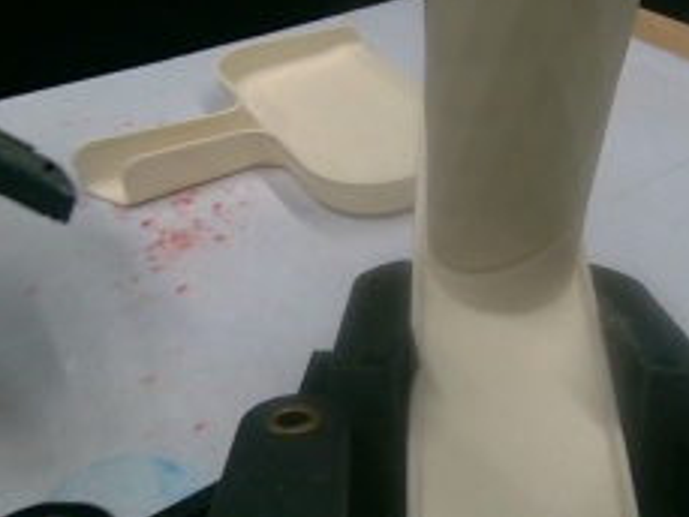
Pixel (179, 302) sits 10.2 in from the camera.
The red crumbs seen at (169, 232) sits 11.6 in from the camera.
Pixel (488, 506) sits 2.9 in from the camera.
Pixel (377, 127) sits 13.9 in from the camera.
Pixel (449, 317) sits 3.7 in from the camera.
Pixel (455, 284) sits 3.8 in from the camera.
